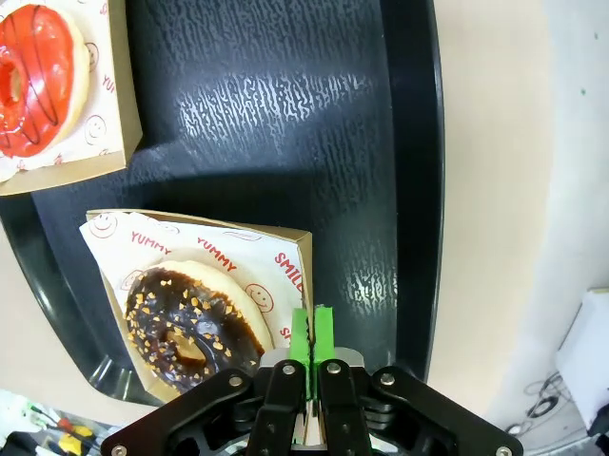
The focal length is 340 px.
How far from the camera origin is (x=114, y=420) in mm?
338

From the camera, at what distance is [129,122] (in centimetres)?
15.0

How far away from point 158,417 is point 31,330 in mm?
324

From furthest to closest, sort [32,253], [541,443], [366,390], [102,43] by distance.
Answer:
[541,443], [32,253], [102,43], [366,390]

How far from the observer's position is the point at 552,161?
16.7 centimetres

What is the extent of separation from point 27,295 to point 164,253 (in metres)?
0.227

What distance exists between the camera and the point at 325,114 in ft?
0.540

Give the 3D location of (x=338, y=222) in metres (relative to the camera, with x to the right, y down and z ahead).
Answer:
(0.018, -0.007, 0.191)

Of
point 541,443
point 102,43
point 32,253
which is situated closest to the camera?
point 102,43

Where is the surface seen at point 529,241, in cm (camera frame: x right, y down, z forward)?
(14.6, 0.4, 19.2)

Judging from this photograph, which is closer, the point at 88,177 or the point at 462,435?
the point at 462,435

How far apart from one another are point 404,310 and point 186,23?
209 millimetres

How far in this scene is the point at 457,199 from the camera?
0.183 metres

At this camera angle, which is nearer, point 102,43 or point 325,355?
point 325,355

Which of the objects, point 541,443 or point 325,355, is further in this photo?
point 541,443

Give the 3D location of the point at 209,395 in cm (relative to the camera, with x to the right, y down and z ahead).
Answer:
(-2.8, 4.7, 9.2)

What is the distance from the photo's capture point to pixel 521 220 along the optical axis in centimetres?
18.6

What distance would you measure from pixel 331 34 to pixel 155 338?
0.174m

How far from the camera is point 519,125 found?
16.1 cm

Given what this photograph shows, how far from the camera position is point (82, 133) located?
158 millimetres

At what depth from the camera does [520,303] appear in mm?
215

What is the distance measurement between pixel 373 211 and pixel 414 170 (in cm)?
3.4

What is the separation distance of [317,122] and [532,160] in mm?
128
